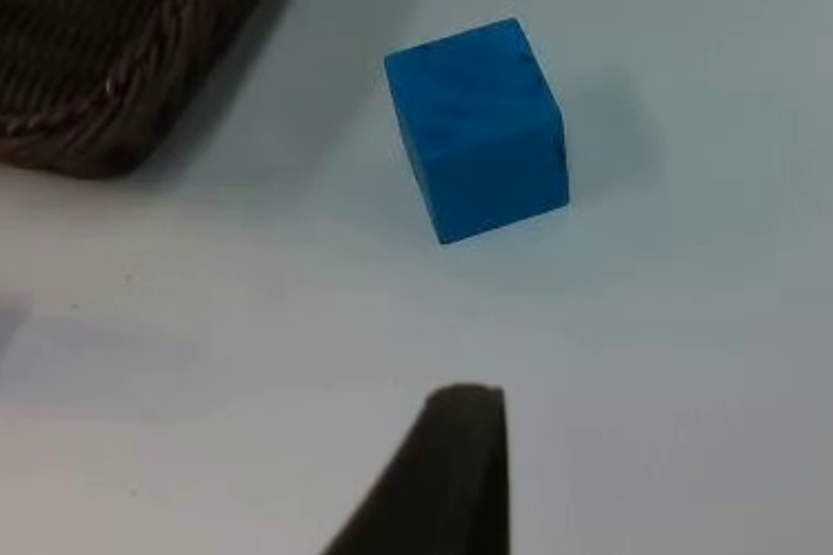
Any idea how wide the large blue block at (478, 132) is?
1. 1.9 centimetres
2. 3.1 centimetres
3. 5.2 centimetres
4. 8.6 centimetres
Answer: 3. 5.2 centimetres
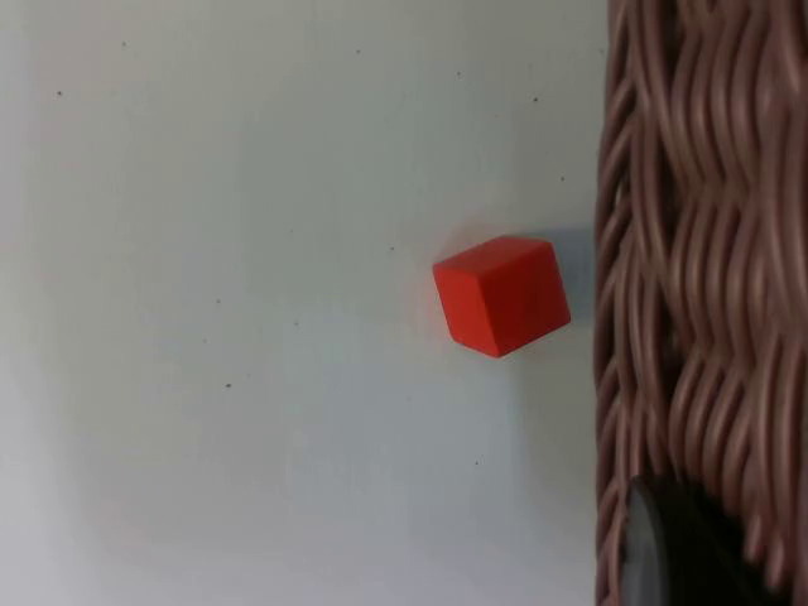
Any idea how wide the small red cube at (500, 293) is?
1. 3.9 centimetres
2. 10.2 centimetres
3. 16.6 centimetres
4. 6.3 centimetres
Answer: 1. 3.9 centimetres
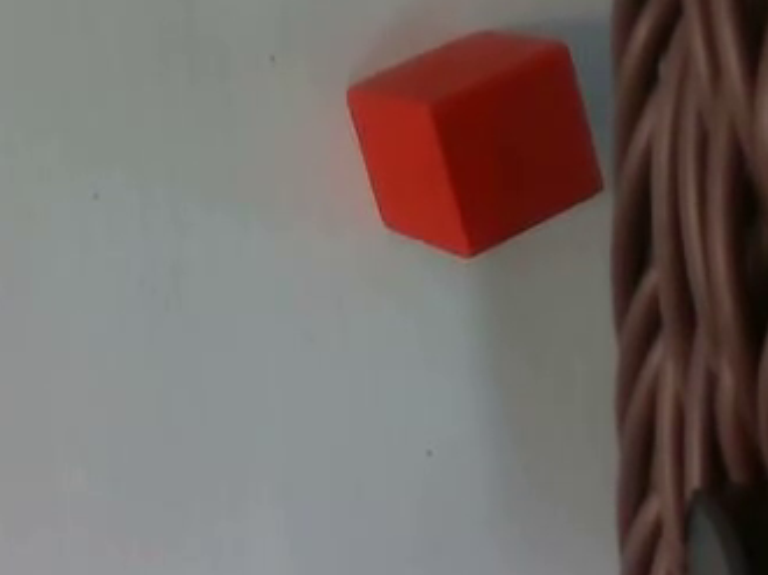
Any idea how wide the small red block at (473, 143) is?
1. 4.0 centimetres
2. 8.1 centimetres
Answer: 1. 4.0 centimetres
